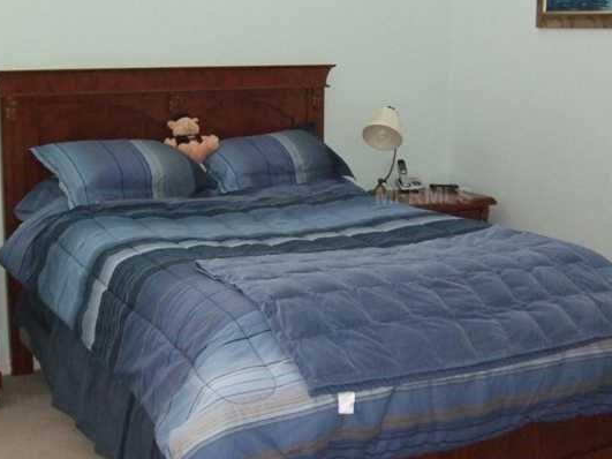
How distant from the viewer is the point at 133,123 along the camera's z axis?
13.3ft

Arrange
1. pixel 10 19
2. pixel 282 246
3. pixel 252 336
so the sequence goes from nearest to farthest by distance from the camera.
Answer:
1. pixel 252 336
2. pixel 282 246
3. pixel 10 19

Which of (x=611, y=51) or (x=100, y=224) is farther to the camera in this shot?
(x=611, y=51)

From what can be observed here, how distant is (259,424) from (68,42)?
226 centimetres

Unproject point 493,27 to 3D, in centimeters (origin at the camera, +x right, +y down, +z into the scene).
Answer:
(90, -96, 460)

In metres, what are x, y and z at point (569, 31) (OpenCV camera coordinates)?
(1.14, -0.85, 4.16)

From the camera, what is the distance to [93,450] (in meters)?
3.20

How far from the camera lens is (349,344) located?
7.77ft

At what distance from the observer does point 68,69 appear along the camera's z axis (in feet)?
12.7

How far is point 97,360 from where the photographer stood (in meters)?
2.99

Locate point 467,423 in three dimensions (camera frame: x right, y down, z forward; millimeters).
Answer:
(408, 491, 2476)

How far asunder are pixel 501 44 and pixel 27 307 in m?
2.47

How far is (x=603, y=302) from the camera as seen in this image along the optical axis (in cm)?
274

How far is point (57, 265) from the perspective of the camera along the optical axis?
10.8 feet

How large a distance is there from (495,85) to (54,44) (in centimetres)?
207

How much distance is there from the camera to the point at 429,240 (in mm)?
3197

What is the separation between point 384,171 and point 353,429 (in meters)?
2.62

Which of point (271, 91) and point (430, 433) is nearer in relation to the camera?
point (430, 433)

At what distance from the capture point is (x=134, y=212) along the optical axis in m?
3.44

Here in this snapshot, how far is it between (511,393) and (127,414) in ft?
3.57

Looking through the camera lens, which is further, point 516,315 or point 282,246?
point 282,246

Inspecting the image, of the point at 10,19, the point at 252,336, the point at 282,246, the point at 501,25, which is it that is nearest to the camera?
the point at 252,336

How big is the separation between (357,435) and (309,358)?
224 millimetres
